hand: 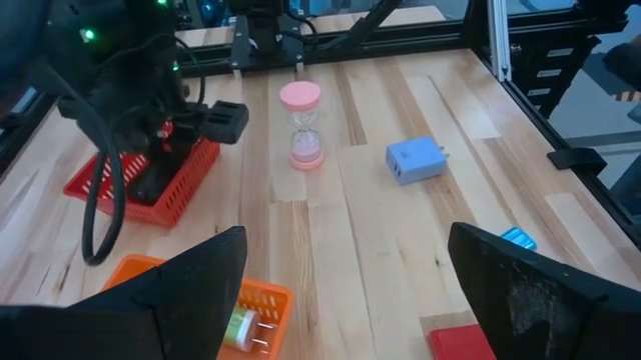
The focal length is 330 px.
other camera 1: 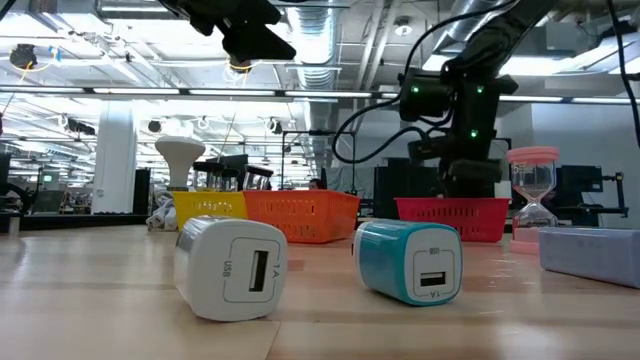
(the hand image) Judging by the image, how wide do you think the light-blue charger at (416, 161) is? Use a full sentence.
Width-wise, the light-blue charger at (416, 161) comes in at 66 millimeters.

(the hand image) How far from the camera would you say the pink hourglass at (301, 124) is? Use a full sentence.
The image puts the pink hourglass at (301, 124) at a depth of 368 millimeters.

